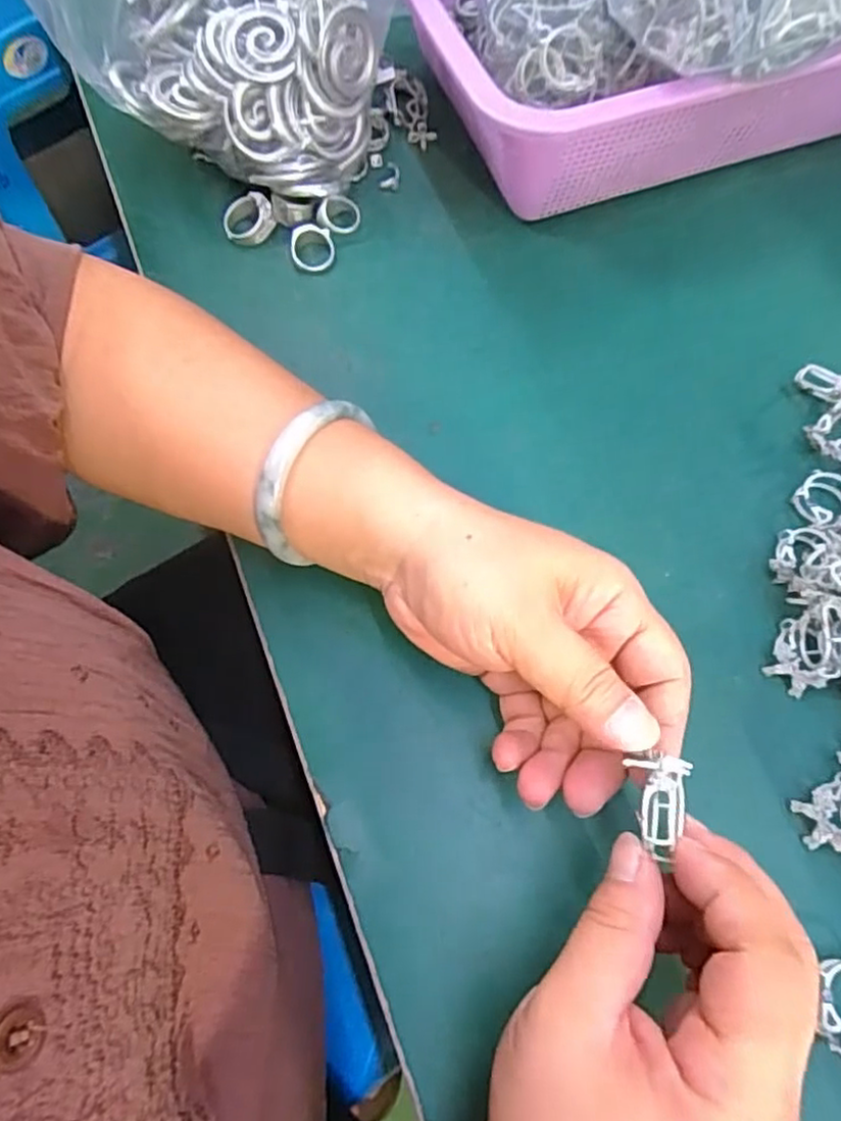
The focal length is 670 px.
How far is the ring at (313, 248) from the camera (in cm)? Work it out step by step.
Opposite edges: (312, 223), (312, 274)
Actual span ≈ 2.8 cm
Apparent span = 274 − 223 = 51 px
Depth = focal length × actual span / apparent span = 670 × 2.8 / 51 = 36.8 cm
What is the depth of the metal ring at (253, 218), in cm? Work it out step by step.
Opposite edges: (251, 189), (251, 247)
Actual span ≈ 3.2 cm
Apparent span = 247 − 189 = 58 px
Depth = focal length × actual span / apparent span = 670 × 3.2 / 58 = 37.0 cm
